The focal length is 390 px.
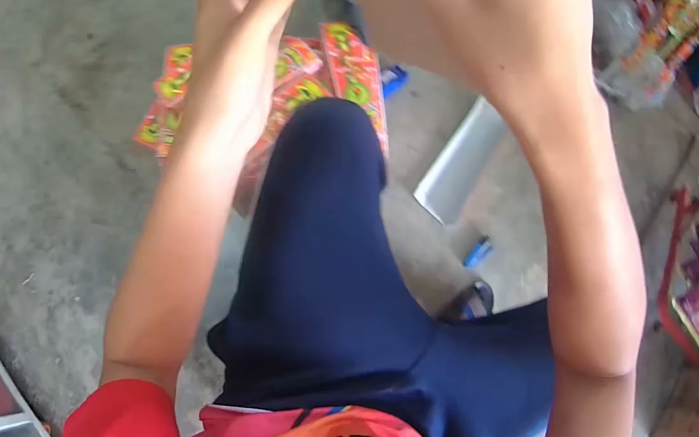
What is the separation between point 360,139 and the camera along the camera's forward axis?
0.426 metres

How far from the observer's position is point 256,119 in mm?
233

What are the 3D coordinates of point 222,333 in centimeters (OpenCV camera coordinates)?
(-15.1, 14.5, 44.9)

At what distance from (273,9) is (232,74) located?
0.042m

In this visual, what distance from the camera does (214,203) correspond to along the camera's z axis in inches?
9.81

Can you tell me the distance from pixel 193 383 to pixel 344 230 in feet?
1.924

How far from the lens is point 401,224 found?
0.892m

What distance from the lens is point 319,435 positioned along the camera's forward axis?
369mm

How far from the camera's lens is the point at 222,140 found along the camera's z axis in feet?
0.697

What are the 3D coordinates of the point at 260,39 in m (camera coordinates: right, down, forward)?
(-0.043, -0.089, 0.176)

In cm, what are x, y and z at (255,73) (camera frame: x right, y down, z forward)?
(-4.8, -7.7, 19.1)

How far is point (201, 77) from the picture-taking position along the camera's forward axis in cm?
19.0

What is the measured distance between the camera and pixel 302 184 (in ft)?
1.369

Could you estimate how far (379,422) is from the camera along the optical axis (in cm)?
40.9
